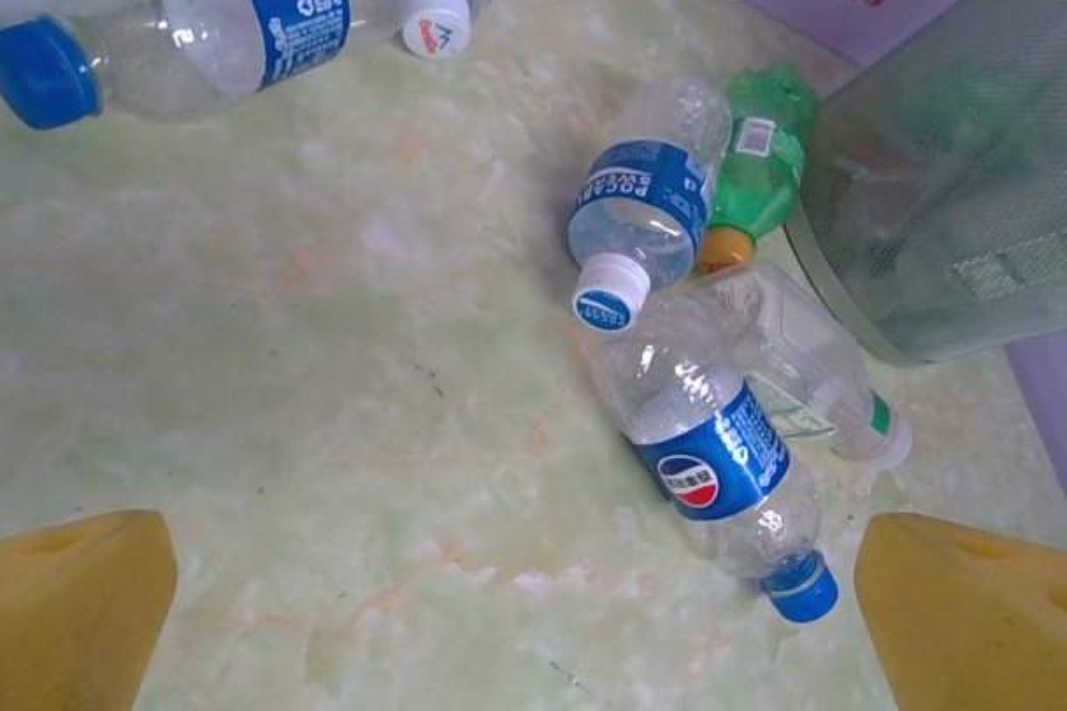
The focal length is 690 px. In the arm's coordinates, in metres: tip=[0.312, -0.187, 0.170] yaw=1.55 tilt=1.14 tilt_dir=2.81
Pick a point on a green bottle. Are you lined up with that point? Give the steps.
Green bottle: at (760, 158)
Spot straight below the gripper: (223, 599)
Offset right in the picture ≈ 0.232 m
Offset up in the picture ≈ 0.247 m
Picture right, in the arm's axes = (cos(yaw), sin(yaw)) = (cos(1.55), sin(1.55)) = (0.021, 1.000)
Picture up, in the arm's axes = (-sin(yaw), cos(yaw)) = (-1.000, 0.021)
Move = offset right * picture right + offset up * picture up = 0.232 * (0.021, 1.000) + 0.247 * (-1.000, 0.021) = (-0.242, 0.237) m
New position = tip + move = (0.312, -0.187) + (-0.242, 0.237) = (0.070, 0.050) m
Distance to move = sqrt((-0.242)^2 + 0.237^2) = 0.339 m
Lined up (within 0.02 m)? 0.339 >= 0.02, so no
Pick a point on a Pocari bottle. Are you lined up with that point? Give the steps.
Pocari bottle: at (646, 202)
Spot straight below the gripper: (223, 599)
Offset right in the picture ≈ 0.130 m
Offset up in the picture ≈ 0.167 m
Picture right, in the arm's axes = (cos(yaw), sin(yaw)) = (cos(1.55), sin(1.55)) = (0.021, 1.000)
Picture up, in the arm's axes = (-sin(yaw), cos(yaw)) = (-1.000, 0.021)
Move = offset right * picture right + offset up * picture up = 0.130 * (0.021, 1.000) + 0.167 * (-1.000, 0.021) = (-0.164, 0.134) m
New position = tip + move = (0.312, -0.187) + (-0.164, 0.134) = (0.148, -0.053) m
Distance to move = sqrt((-0.164)^2 + 0.134^2) = 0.212 m
Lined up (within 0.02 m)? 0.212 >= 0.02, so no
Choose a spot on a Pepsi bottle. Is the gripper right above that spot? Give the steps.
Pepsi bottle: at (725, 457)
Spot straight below the gripper: (223, 599)
Offset right in the picture ≈ 0.174 m
Offset up in the picture ≈ 0.064 m
Picture right, in the arm's axes = (cos(yaw), sin(yaw)) = (cos(1.55), sin(1.55)) = (0.021, 1.000)
Picture up, in the arm's axes = (-sin(yaw), cos(yaw)) = (-1.000, 0.021)
Move = offset right * picture right + offset up * picture up = 0.174 * (0.021, 1.000) + 0.064 * (-1.000, 0.021) = (-0.060, 0.175) m
New position = tip + move = (0.312, -0.187) + (-0.060, 0.175) = (0.252, -0.012) m
Distance to move = sqrt((-0.060)^2 + 0.175^2) = 0.185 m
Lined up (within 0.02 m)? 0.185 >= 0.02, so no
